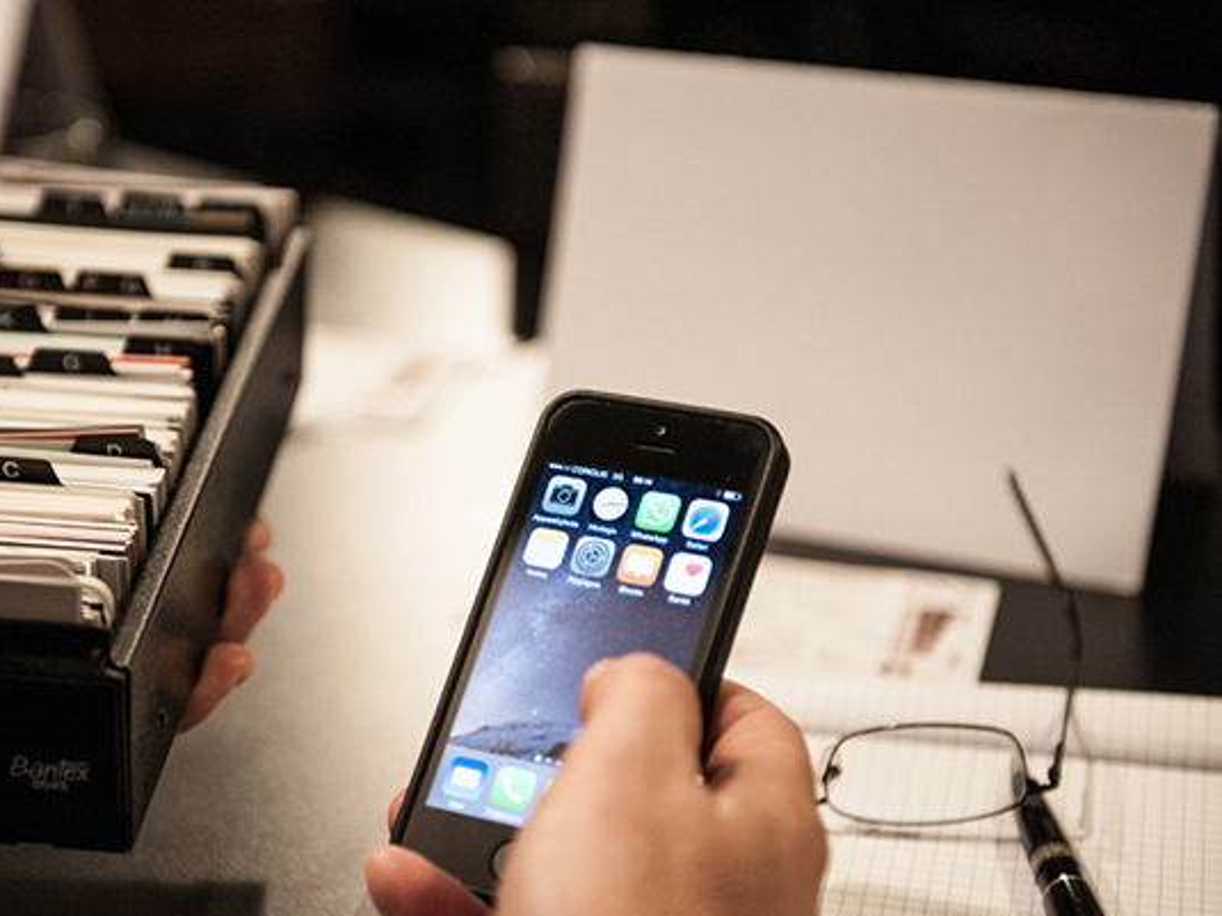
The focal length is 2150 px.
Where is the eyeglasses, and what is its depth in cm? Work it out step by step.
Position in the image: (946, 754)
Edge pixels: (864, 823), (1079, 627)
Size in pixels = √((1079 - 864)² + (823 - 627)²) = 291 px
Actual size ≈ 8.0 cm
Depth = focal length × actual size / size in pixels = 2150 × 8.0 / 291 = 59.1 cm
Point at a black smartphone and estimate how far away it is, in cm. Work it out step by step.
Position in the image: (590, 599)
Edge pixels: (421, 850), (718, 412)
Size in pixels = √((718 - 421)² + (850 - 412)²) = 529 px
Actual size ≈ 13.2 cm
Depth = focal length × actual size / size in pixels = 2150 × 13.2 / 529 = 53.6 cm
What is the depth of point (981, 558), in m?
0.72
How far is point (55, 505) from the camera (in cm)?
53.1
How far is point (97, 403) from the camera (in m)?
0.57
